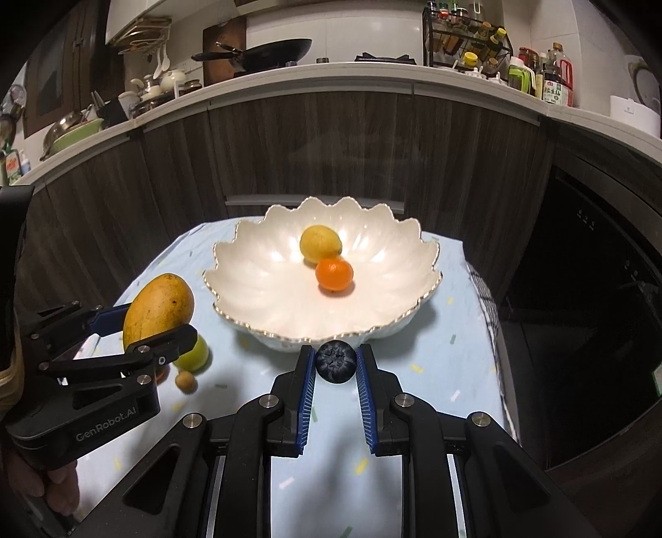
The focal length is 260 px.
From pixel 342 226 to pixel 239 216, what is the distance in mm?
558

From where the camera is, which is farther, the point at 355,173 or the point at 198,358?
the point at 355,173

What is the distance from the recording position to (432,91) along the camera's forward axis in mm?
449

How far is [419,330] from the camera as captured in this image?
0.279m

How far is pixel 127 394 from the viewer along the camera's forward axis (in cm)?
6.9

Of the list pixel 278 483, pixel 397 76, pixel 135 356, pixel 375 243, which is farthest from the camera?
pixel 397 76

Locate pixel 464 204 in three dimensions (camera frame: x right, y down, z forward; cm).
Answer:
(36.5, -22.6, 62.7)

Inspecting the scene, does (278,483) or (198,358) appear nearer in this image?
(278,483)

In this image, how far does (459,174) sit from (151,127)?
1.037 m

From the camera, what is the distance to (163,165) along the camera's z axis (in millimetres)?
720

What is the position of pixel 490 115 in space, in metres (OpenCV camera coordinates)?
(0.391, -0.424, 0.441)

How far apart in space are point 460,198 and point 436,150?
0.152 metres

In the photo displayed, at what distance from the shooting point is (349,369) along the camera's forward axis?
0.110m

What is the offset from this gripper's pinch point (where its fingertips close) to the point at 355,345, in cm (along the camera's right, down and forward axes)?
(1.6, 1.5, 8.2)

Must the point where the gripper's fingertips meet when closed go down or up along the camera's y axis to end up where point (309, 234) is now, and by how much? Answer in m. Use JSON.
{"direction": "up", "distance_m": 0.105}

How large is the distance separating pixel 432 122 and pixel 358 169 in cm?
24.2

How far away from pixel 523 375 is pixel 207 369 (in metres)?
0.777

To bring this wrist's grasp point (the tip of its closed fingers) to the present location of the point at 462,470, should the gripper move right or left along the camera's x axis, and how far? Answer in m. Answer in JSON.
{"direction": "right", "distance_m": 0.034}

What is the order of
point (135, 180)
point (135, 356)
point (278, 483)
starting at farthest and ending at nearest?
point (135, 180), point (278, 483), point (135, 356)

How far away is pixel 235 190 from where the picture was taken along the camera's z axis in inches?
29.72

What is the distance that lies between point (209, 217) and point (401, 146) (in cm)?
70.5

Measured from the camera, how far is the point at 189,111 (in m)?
0.574

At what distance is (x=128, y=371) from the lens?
88mm

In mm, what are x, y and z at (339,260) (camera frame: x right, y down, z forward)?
(7, -30, 312)

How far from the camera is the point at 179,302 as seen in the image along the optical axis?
0.145 m

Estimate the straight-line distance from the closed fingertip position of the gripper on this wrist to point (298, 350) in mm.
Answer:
106

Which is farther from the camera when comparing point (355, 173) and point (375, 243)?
point (355, 173)
